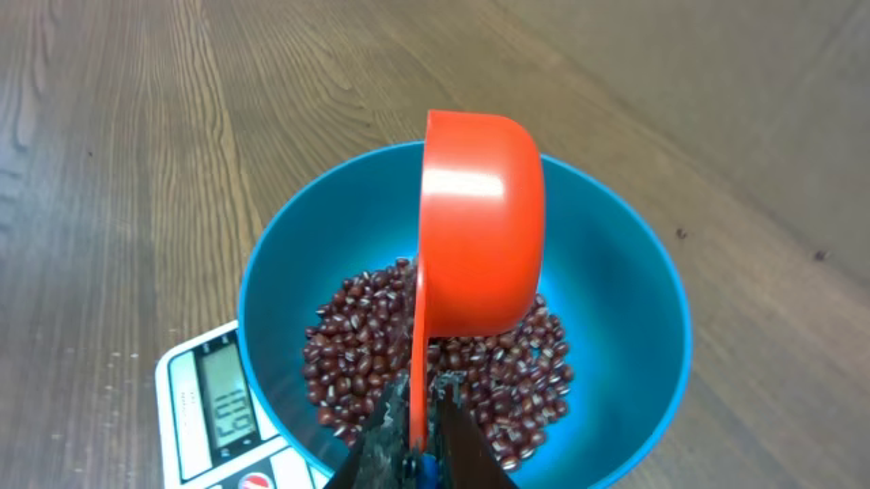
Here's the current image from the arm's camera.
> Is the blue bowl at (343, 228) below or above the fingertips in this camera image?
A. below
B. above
B
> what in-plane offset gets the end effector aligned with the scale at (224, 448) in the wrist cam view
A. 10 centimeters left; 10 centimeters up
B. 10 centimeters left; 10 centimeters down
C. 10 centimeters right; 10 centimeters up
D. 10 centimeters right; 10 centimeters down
B
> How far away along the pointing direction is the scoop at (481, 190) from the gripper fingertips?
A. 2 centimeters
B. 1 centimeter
A
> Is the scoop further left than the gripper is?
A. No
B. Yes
A
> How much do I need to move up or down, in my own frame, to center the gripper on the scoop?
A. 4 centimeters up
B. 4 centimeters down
A
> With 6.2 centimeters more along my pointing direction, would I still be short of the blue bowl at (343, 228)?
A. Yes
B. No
A
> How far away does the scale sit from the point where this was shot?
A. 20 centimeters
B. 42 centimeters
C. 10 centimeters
A
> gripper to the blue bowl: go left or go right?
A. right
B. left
B
